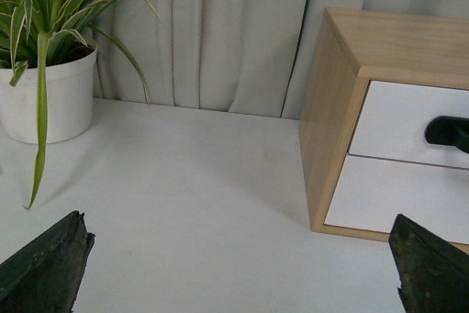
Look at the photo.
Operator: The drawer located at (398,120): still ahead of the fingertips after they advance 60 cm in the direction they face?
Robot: No.
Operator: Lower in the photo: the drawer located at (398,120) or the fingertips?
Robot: The fingertips.
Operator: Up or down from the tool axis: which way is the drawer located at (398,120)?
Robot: Down.
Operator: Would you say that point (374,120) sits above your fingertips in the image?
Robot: Yes.
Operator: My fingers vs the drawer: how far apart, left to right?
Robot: 18.0 cm to the right.
